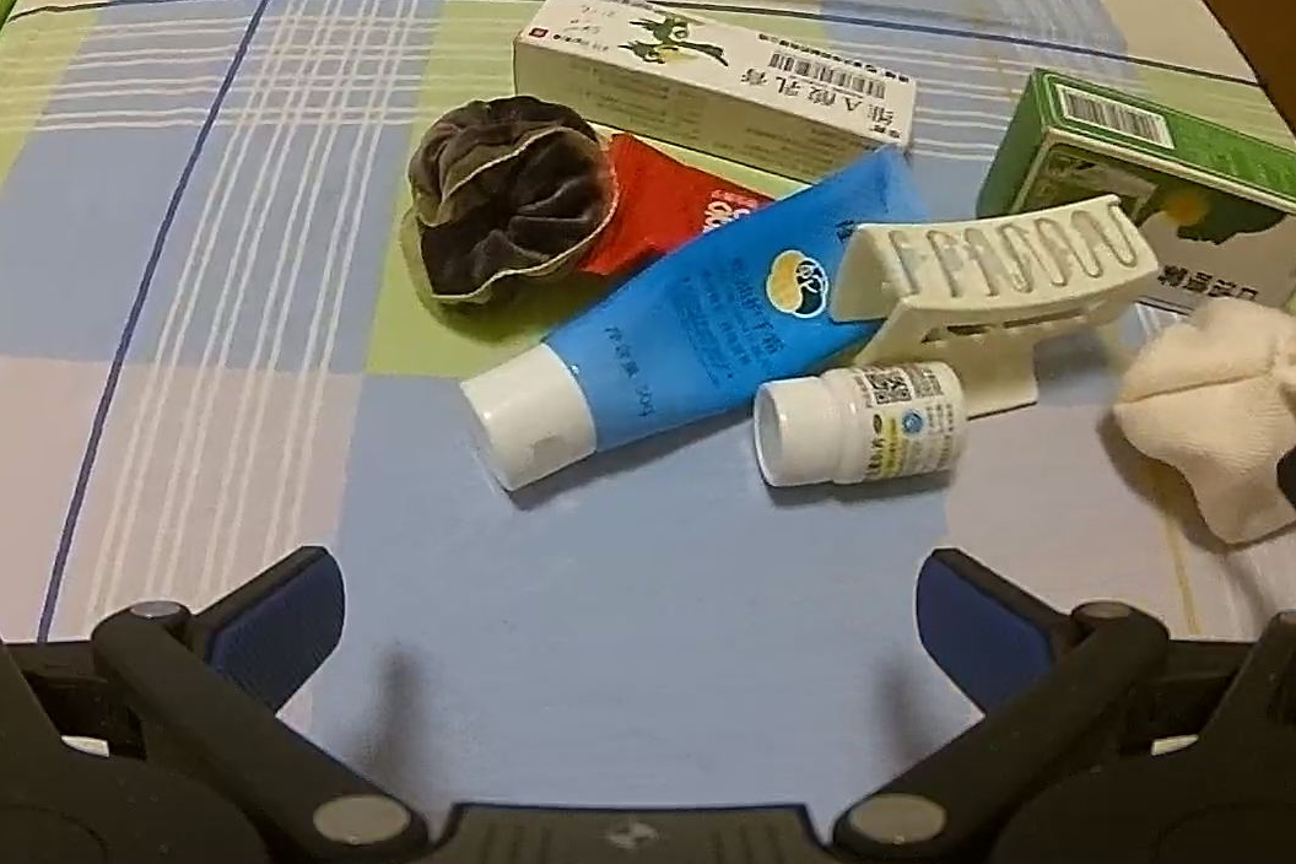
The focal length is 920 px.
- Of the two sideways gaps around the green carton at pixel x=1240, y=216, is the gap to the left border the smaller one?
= no
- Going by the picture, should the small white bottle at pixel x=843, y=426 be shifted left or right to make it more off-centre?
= right
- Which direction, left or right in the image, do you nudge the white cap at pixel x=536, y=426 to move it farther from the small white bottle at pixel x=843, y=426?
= left
